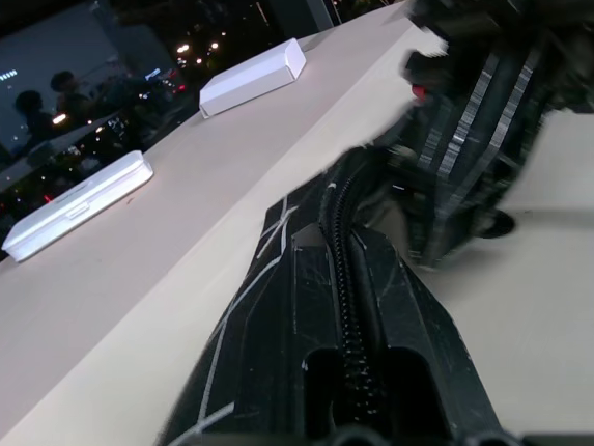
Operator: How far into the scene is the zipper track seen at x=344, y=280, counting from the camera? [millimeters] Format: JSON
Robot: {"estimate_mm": 71}
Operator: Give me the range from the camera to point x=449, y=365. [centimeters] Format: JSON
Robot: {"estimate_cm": 6.1}
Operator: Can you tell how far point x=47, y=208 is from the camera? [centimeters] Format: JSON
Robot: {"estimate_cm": 53.9}
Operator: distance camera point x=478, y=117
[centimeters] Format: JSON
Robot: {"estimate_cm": 12.0}
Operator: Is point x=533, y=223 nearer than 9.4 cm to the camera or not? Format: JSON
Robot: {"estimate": false}
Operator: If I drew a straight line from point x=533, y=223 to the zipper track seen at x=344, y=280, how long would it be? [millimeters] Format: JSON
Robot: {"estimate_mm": 134}
